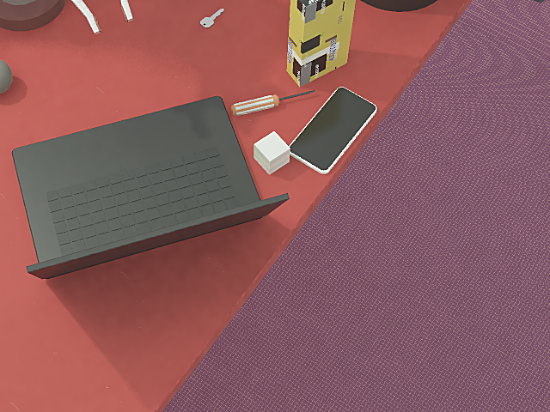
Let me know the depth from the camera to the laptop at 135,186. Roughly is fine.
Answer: 143 cm
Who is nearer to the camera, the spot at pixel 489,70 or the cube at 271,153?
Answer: the cube at 271,153
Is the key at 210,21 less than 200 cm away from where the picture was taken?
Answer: yes
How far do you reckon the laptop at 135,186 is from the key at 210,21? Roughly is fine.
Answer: 34 cm
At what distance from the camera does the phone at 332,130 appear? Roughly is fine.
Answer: 149 cm
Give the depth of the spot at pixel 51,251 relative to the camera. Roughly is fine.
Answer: 137 cm
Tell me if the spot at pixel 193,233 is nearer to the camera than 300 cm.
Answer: yes
